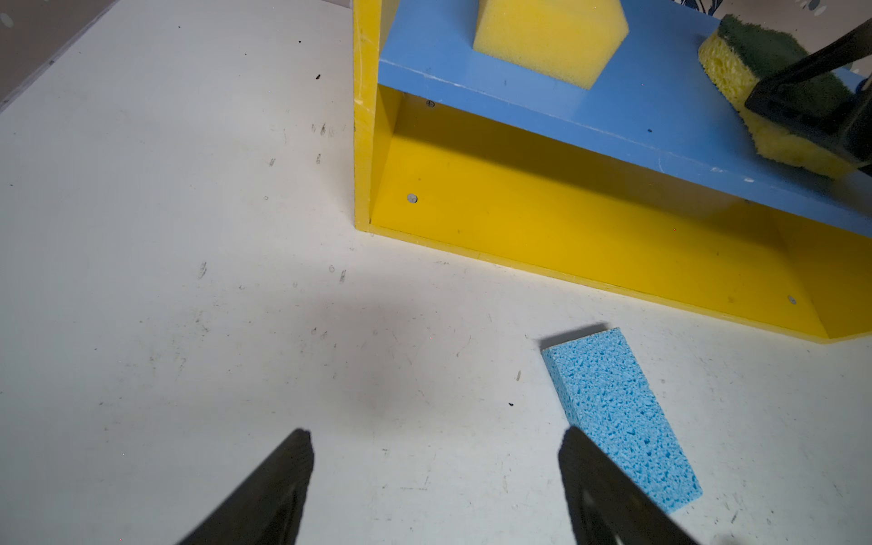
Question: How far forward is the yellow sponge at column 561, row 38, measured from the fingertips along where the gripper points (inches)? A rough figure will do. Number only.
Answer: 5

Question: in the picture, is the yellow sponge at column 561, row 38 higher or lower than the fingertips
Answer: higher

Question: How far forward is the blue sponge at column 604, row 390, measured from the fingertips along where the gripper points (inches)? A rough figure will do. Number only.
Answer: 4

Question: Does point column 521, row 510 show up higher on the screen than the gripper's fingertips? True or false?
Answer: false

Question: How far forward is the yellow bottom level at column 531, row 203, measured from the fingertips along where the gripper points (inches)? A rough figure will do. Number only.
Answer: 10

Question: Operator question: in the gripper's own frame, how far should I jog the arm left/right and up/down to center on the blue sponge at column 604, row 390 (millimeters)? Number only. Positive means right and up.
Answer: [132, -100]

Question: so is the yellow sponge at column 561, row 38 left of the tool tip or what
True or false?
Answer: false

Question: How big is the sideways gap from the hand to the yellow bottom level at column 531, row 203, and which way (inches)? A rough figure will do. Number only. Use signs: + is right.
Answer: 4

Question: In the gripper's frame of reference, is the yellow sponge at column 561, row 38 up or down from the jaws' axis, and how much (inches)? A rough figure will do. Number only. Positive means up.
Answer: 5

